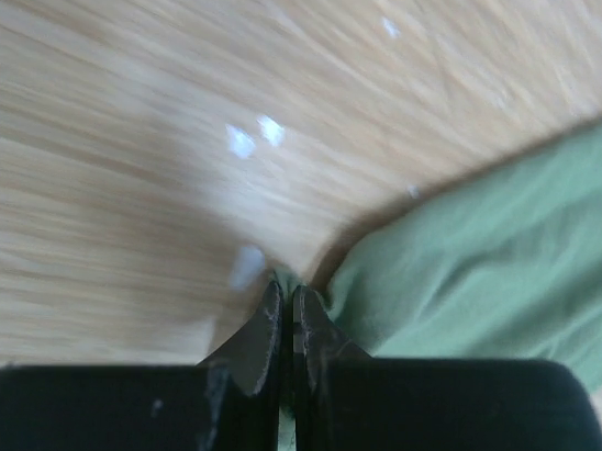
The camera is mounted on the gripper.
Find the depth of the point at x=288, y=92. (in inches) About 5.1 inches.
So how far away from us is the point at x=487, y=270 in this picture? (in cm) About 19.6 centimeters.
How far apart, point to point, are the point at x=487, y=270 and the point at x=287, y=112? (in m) About 0.123 meters.
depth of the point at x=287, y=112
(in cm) About 13.3 centimeters.
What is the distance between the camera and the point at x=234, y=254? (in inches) About 5.5 inches.
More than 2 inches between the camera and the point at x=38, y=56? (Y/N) Y.
